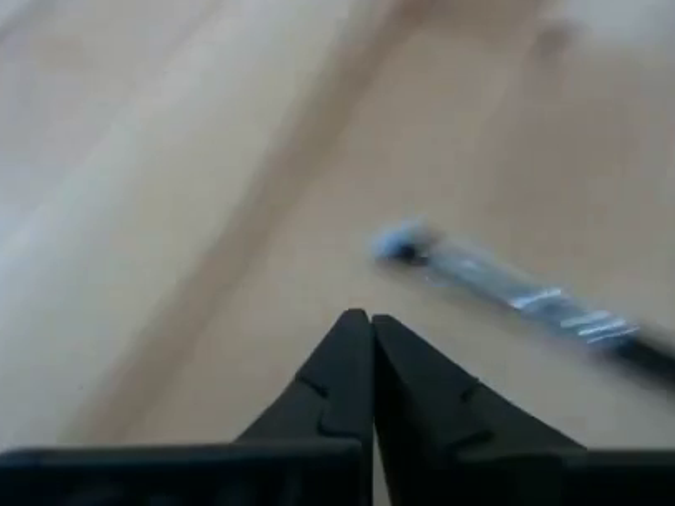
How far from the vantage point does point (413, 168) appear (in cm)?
13.2

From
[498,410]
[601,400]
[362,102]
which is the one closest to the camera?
[498,410]

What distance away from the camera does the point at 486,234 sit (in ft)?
0.41

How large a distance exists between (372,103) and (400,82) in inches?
0.43

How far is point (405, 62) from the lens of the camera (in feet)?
0.49

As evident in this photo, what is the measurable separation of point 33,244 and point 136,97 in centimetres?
4.8

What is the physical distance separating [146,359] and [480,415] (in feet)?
0.24

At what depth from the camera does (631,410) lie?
0.11 meters

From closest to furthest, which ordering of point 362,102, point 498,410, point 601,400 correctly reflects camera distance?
point 498,410 < point 601,400 < point 362,102

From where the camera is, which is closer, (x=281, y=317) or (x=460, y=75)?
(x=281, y=317)

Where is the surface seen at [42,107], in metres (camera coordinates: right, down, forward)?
(-0.079, -0.039, 0.141)

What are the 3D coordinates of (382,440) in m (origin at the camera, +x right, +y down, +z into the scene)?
(0.007, 0.032, 0.091)

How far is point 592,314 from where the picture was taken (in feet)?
0.38

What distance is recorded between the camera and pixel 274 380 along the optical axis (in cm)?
10.9

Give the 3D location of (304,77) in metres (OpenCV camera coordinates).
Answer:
(-0.009, -0.048, 0.146)

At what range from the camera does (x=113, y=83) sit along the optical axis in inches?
5.70

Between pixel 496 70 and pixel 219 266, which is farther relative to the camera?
pixel 496 70

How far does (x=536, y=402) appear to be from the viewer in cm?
10.7

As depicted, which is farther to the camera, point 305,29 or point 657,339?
point 305,29

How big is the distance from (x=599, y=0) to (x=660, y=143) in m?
0.05

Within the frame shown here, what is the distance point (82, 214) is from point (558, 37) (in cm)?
13.7

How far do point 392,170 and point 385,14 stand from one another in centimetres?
5.6

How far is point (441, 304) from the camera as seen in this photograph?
0.12 m
